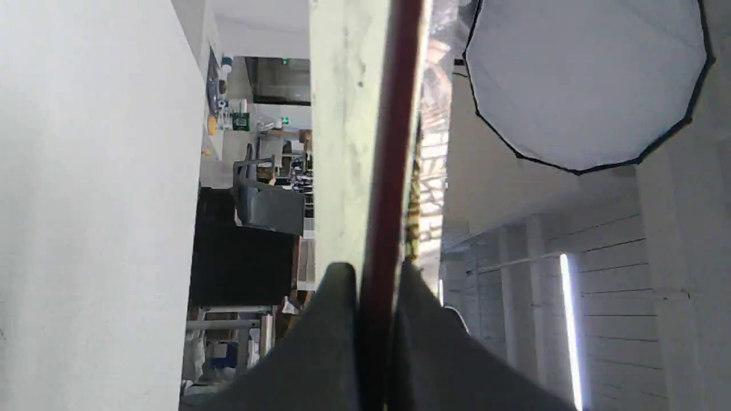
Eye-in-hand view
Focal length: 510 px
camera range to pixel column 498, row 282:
571 centimeters.
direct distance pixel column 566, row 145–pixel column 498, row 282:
385 centimeters.
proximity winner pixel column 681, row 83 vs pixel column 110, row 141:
Pixel column 110, row 141.
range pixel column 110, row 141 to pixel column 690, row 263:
408 centimeters.
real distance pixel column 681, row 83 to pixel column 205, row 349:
305 centimeters.
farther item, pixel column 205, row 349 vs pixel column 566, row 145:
Pixel column 205, row 349.
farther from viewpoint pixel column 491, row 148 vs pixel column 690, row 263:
Pixel column 491, row 148.
